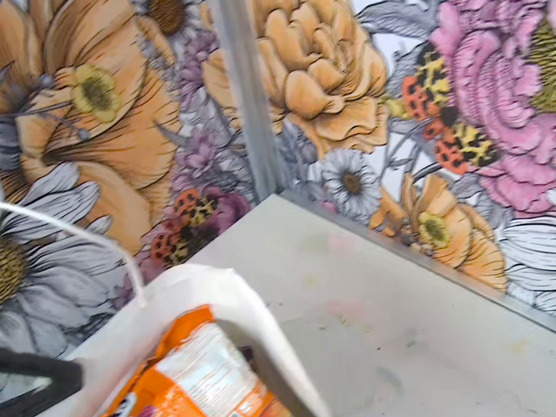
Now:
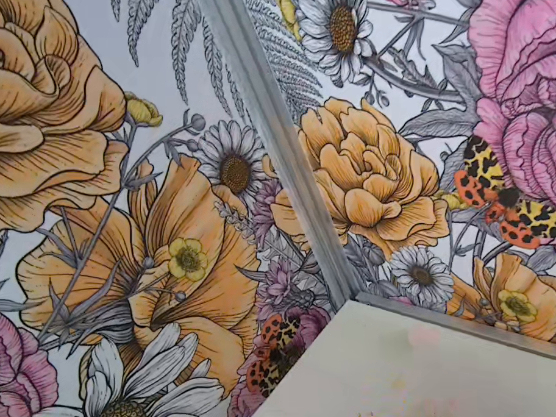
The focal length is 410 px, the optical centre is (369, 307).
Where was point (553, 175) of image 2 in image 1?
[492, 103]
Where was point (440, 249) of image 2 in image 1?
[374, 158]
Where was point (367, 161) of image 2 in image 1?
[318, 42]
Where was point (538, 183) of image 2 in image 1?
[478, 107]
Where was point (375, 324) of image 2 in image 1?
[296, 223]
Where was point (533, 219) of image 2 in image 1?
[466, 144]
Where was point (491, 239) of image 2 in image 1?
[424, 157]
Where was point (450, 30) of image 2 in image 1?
out of view
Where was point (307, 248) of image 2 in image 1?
[237, 125]
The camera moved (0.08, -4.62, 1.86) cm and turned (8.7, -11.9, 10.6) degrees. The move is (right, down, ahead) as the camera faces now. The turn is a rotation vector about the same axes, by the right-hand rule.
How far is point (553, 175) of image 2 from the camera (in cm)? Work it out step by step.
In image 1: (492, 103)
Lens distortion: small, but non-square pixels can throw off triangulation
Depth by eye ≈ 45.5 cm
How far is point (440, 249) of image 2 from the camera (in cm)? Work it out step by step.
In image 1: (374, 158)
Lens distortion: small, but non-square pixels can throw off triangulation
Depth by eye ≈ 64.1 cm
